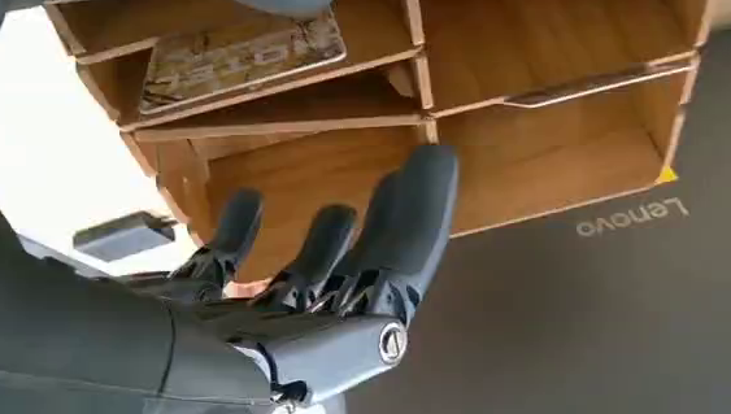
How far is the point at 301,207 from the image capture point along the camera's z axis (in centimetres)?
24.8

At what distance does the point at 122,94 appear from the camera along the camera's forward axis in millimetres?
187

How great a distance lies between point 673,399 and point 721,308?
56 mm

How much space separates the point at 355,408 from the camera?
29.3 centimetres

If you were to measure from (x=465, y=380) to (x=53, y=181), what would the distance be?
31.7cm

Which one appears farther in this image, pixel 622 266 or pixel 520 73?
pixel 622 266

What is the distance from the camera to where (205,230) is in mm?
236

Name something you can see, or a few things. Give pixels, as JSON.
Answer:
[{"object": "patterned tan card", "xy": [242, 61]}]

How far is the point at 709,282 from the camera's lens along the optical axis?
29.5cm

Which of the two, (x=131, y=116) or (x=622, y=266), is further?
(x=622, y=266)

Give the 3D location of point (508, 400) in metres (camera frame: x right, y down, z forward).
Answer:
(0.070, 0.096, 0.282)

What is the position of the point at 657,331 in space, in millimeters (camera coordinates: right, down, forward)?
(147, 63, 287)

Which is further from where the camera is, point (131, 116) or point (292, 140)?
point (292, 140)

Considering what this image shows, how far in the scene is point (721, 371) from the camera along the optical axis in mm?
271

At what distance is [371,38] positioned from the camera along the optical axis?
188 millimetres

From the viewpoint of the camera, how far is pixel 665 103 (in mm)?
229

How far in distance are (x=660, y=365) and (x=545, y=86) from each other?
163 mm
